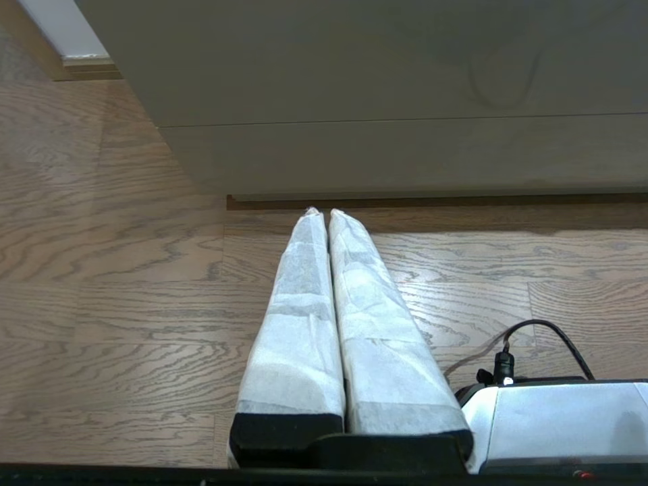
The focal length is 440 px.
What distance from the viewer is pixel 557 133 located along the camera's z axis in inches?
26.35

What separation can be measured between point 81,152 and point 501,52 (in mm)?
900

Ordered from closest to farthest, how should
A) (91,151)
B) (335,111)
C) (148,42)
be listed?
1. (148,42)
2. (335,111)
3. (91,151)

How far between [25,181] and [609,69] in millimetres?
1103

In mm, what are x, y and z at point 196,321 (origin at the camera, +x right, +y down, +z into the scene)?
(-261, 160, 877)

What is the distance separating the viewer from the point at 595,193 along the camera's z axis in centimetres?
91.9

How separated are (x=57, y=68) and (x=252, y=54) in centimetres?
81.6

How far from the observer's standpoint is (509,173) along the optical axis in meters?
0.800

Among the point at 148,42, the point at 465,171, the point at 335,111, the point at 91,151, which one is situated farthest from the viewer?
the point at 91,151

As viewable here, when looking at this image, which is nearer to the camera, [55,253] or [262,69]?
[262,69]

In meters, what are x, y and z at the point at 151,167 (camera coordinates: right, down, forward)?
(-0.393, -0.173, 0.977)

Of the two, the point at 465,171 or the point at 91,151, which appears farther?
the point at 91,151

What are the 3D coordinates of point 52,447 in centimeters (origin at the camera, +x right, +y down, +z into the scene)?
(-52.5, 39.8, 80.5)

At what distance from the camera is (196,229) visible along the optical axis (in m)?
0.934

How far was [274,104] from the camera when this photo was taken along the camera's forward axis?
0.574 metres

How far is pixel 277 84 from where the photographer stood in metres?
0.537

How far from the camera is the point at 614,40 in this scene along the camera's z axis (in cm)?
49.6

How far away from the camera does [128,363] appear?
84.9 centimetres

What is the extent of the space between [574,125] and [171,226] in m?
0.749

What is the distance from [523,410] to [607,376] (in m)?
0.363

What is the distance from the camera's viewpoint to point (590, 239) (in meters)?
0.943

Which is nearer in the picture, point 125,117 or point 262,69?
point 262,69

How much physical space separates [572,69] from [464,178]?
290 mm
